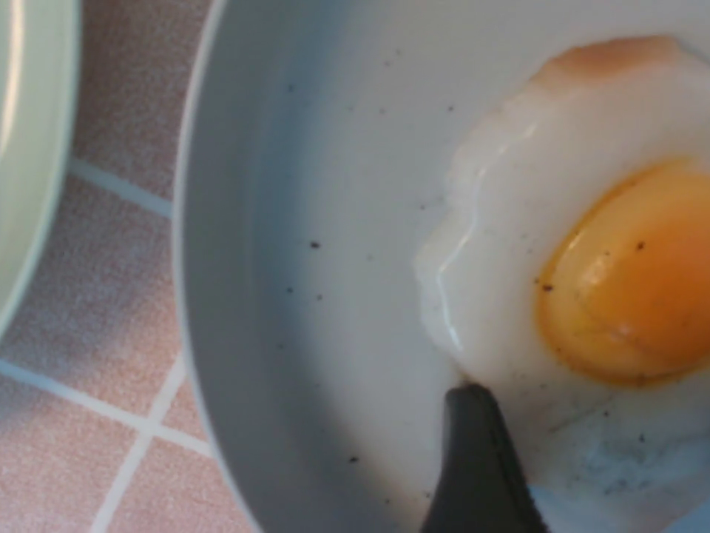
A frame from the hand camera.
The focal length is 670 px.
Question: Looking at this photo, what's the depth of the egg @ (658, 274)?
[a] 60 mm
[b] 19 mm
[c] 34 mm
[d] 108 mm
Answer: d

Question: Range to the grey plate @ (274, 297)?
[a] 111 mm
[b] 77 mm
[c] 160 mm
Answer: a

Question: From the camera's viewpoint, is point (213, 68) closer in than point (14, 362)?
[a] No
[b] Yes
Answer: b

Question: Quick one: depth of point (100, 221)?
[a] 112 mm
[b] 379 mm
[c] 206 mm
Answer: a

Question: How far from the camera would you say point (649, 232) is?
[a] 36 mm
[b] 184 mm
[c] 62 mm
[d] 106 mm
Answer: d

